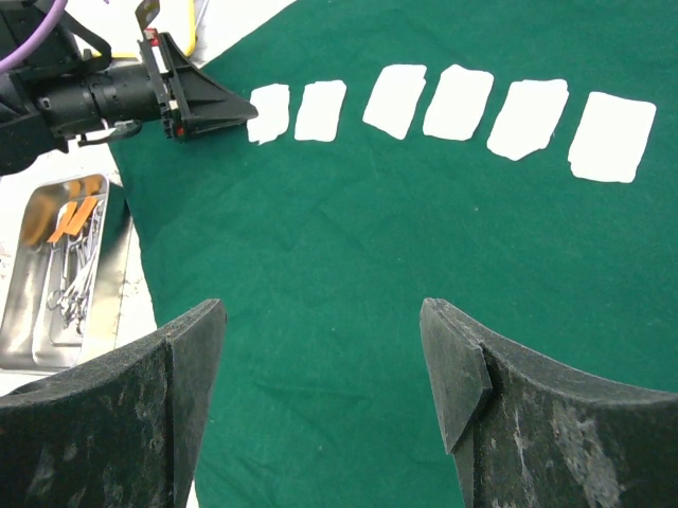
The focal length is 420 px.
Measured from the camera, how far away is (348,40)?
456 mm

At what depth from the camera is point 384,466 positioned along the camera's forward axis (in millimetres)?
337

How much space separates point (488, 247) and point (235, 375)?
266 millimetres

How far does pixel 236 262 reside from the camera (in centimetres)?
43.9

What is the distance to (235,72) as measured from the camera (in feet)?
1.66

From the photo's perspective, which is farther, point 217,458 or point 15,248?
point 15,248

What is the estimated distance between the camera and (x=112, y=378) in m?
0.08

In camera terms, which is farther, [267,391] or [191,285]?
[191,285]

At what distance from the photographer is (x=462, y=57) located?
0.40m

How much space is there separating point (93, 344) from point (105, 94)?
10.39 inches

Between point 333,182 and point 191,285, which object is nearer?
point 333,182

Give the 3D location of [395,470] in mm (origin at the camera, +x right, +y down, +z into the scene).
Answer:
(44, 173, 333)

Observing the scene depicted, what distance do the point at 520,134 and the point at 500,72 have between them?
6.9cm

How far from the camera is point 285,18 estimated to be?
1.625 feet

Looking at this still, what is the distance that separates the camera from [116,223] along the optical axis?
1.621 ft

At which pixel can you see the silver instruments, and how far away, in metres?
[73,270], 0.536 metres

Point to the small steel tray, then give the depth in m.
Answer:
[27, 319], 0.542 m

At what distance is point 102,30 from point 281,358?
0.52 meters

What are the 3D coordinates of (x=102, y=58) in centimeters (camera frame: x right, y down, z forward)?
(-22.7, -18.7, 39.1)
